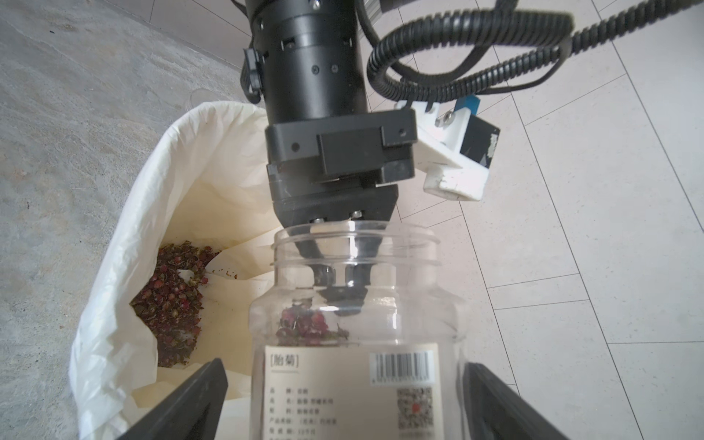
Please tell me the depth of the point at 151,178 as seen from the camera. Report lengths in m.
0.139 meters
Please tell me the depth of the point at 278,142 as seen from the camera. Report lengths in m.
0.108 meters
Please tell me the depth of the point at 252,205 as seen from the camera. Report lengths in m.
0.319 meters
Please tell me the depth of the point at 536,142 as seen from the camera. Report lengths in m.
0.402 meters
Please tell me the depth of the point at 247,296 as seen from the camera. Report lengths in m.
0.343 meters
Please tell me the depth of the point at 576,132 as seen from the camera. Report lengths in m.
0.371 meters
